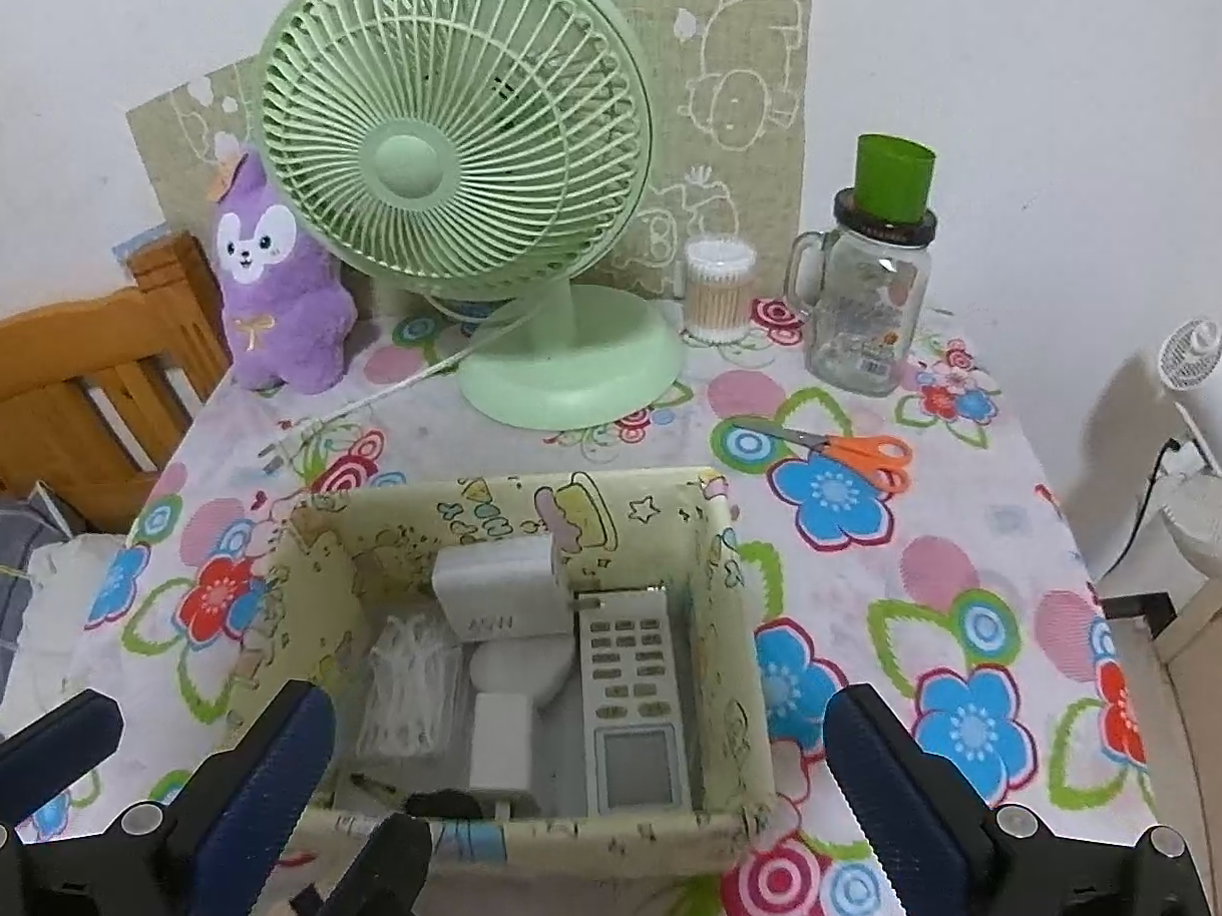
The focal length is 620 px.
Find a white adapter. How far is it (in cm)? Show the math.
Position in the image: (501, 587)
Endpoints: (436, 595), (566, 582)
Span in the image = √((566 − 436)² + (595 − 582)²) = 131 px
True span ≈ 6.0 cm
Distance from the camera = focal length × true span / span in the image = 620 × 6.0 / 131 = 28.4 cm
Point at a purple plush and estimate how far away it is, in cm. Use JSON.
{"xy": [290, 311], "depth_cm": 44.4}
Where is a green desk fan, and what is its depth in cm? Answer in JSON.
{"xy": [457, 121], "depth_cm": 22.7}
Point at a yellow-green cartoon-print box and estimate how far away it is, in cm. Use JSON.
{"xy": [351, 550], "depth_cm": 29.5}
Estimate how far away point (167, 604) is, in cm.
36.5
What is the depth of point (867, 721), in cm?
9.4
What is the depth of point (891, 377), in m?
0.401
